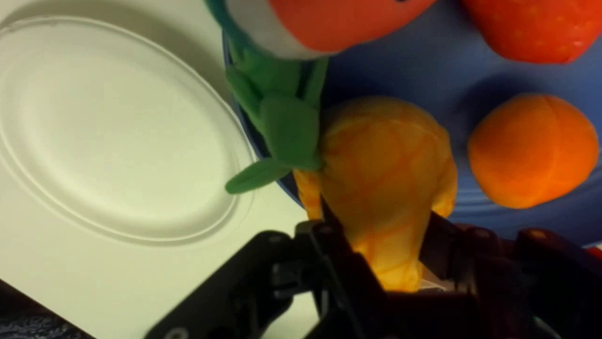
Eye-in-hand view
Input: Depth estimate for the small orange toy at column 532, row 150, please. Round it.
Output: 15 cm, roughly.
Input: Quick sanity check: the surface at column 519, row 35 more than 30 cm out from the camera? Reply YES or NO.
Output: NO
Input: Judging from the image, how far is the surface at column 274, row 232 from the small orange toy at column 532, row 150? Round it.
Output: Straight line: 12 cm.
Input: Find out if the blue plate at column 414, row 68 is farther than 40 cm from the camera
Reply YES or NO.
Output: NO
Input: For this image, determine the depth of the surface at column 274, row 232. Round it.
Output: It's 12 cm away.
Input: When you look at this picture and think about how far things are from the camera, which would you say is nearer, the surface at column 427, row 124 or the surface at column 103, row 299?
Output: The surface at column 427, row 124 is closest.
